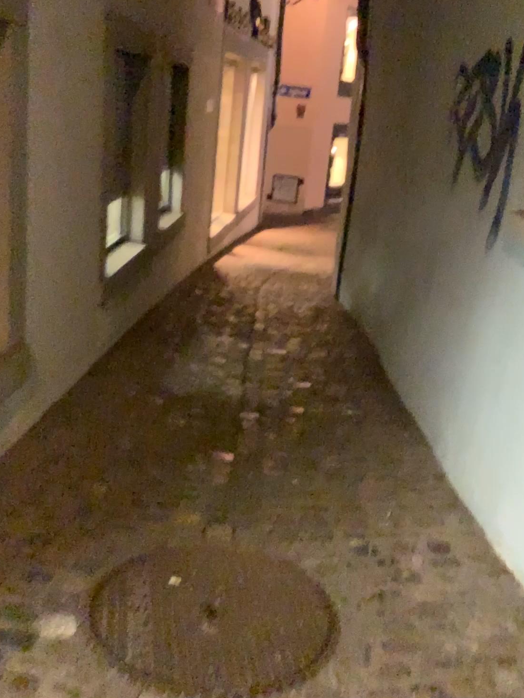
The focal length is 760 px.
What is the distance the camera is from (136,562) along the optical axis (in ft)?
7.95

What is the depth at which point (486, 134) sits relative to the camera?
3025 mm

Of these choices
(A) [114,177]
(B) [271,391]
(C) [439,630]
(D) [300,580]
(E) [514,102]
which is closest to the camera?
(C) [439,630]

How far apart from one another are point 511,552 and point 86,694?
136 centimetres

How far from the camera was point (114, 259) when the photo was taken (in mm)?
4539

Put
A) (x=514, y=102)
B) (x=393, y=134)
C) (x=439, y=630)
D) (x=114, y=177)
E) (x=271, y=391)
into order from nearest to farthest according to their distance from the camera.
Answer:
(x=439, y=630), (x=514, y=102), (x=271, y=391), (x=114, y=177), (x=393, y=134)

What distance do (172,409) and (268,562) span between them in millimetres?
1345

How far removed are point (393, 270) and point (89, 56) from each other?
2.16m

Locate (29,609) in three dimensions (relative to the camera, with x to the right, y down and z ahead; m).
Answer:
(-0.63, 0.70, 2.12)

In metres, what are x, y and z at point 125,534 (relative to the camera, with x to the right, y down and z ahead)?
(-0.45, 0.61, 2.57)

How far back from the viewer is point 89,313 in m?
4.02

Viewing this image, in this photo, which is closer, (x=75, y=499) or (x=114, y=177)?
(x=75, y=499)

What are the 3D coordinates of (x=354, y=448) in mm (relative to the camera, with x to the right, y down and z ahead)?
(416, 450, 3437)

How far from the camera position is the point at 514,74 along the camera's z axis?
8.93 feet

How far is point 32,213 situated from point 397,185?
2.51 metres

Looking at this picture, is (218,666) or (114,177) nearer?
(218,666)

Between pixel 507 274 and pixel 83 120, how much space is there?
2.01 metres

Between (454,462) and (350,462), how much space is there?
1.46 feet

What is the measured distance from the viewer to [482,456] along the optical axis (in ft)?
9.13

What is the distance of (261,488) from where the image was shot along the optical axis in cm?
300

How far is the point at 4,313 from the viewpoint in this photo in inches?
113

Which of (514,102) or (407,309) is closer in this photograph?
(514,102)

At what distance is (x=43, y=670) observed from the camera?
1.89 meters
